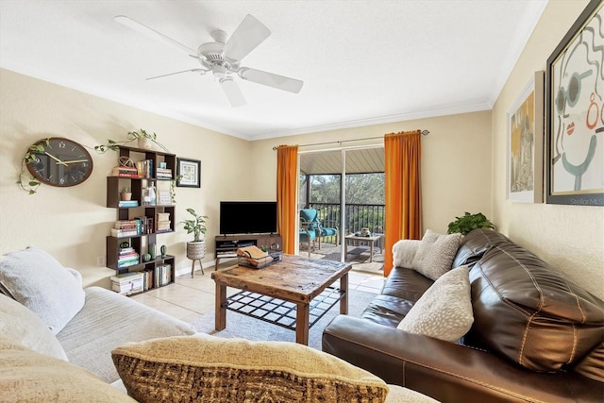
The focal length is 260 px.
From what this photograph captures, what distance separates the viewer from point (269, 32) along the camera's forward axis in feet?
4.97

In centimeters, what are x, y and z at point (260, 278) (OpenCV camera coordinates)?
(-33, 63, 208)

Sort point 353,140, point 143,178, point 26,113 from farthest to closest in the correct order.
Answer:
point 353,140, point 143,178, point 26,113

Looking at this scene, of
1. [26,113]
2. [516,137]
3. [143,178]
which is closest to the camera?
[516,137]

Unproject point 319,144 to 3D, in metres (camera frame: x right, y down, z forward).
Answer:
(0.30, -0.98, 4.40)

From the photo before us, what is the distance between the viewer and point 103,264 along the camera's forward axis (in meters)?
3.01

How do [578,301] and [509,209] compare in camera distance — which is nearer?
[578,301]

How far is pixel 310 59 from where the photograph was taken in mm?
2238

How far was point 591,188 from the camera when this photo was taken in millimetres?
1009

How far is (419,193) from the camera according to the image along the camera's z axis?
11.7 feet

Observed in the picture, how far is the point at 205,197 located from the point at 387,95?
312 cm

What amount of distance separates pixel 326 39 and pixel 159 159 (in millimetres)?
2811

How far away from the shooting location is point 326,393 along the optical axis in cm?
42

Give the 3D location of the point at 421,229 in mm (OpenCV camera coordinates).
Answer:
(1659, 393, 3545)

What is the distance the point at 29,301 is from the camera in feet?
4.24

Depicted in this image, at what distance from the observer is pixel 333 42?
78.7 inches

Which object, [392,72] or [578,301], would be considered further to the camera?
[392,72]

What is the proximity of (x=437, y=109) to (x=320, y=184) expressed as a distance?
2155 millimetres

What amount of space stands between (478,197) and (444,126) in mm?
1029

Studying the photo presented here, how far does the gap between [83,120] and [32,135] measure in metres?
0.47

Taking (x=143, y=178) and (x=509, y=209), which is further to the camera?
(x=143, y=178)

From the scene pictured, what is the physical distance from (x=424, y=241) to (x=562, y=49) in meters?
1.77

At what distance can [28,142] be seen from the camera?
8.02ft
